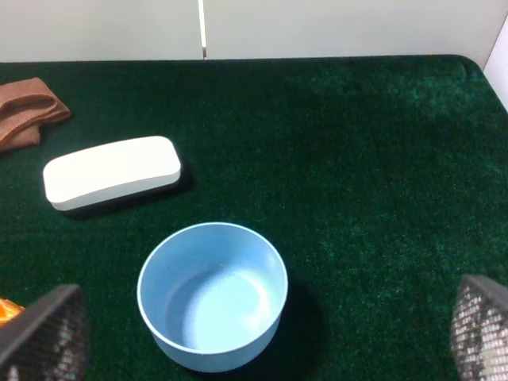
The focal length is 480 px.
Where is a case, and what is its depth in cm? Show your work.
Position in the image: (112, 171)
Opposite edges: (44, 188), (178, 156)
Size in the image = sqrt((178 - 44)**2 + (188 - 156)**2) = 138 px
Physical size ~ 13.4 cm
Distance = focal length * physical size / size in the image = 480 * 13.4 / 138 = 46.6 cm
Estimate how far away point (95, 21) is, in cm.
63.2
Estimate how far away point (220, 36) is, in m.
0.65
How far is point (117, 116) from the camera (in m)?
0.59
